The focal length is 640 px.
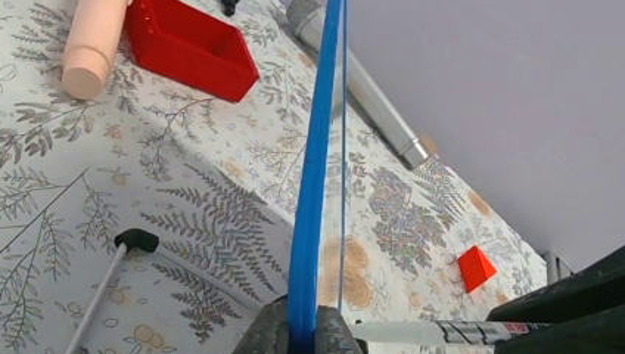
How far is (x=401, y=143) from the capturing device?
2.347ft

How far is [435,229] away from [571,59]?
280 mm

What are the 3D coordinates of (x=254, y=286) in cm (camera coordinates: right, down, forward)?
(-3.7, 7.0, 40.0)

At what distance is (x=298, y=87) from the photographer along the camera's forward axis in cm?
65.8

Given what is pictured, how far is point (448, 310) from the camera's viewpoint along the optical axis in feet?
1.815

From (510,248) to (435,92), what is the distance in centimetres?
21.6

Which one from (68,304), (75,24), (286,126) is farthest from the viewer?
(286,126)

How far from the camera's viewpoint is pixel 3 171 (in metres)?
0.331

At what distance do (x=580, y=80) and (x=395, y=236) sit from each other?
346 millimetres

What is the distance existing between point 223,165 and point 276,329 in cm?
35.8

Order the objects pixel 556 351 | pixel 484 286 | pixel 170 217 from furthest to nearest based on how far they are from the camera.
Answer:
pixel 484 286
pixel 170 217
pixel 556 351

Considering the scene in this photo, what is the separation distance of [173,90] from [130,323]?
0.228 m

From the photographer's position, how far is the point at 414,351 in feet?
1.551

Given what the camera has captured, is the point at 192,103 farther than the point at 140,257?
Yes

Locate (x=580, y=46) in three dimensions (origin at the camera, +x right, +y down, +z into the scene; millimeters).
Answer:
(310, -149, 750)

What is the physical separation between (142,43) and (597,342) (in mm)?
380

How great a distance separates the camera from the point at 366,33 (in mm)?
812

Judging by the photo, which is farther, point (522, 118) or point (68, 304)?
point (522, 118)

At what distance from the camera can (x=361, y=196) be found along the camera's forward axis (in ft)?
1.925

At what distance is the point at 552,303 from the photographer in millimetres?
238

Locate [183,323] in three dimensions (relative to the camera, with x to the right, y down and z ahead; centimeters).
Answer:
(-7.1, 8.0, 34.0)

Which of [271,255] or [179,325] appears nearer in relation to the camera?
[179,325]

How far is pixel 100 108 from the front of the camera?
16.59 inches
